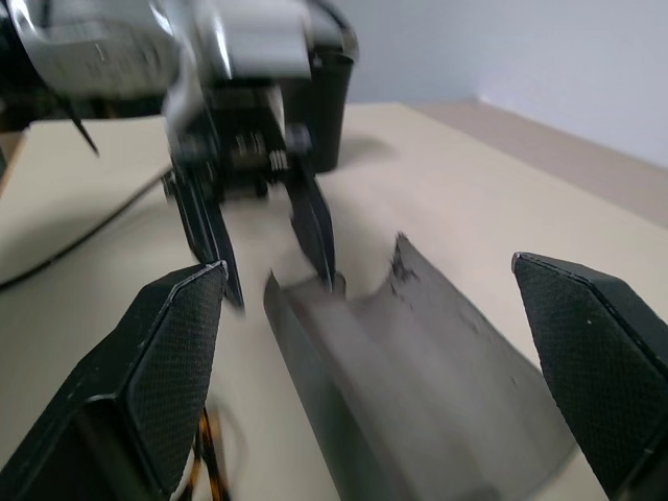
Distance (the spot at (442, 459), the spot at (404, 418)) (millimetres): 27
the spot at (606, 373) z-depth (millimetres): 68
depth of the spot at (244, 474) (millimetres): 185
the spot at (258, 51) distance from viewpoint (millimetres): 159
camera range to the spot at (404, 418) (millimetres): 214
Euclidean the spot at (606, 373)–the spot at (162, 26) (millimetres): 216
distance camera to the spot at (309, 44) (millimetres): 170
